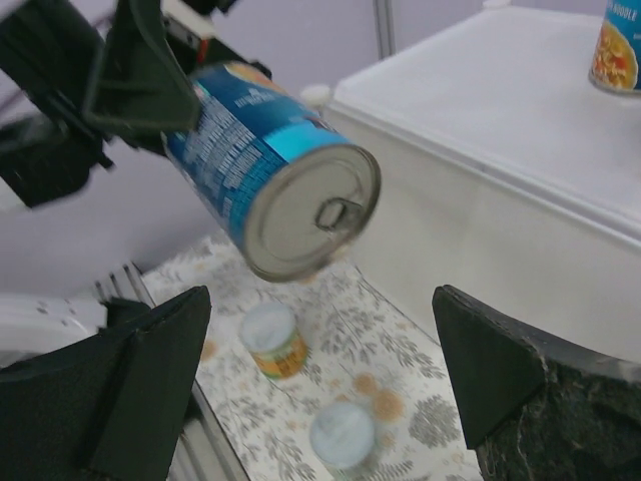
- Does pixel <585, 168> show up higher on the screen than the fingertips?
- Yes
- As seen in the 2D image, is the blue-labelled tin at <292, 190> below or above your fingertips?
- Above
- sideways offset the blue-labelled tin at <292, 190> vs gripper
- Left 14 mm
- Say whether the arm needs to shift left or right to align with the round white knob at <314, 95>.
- Left
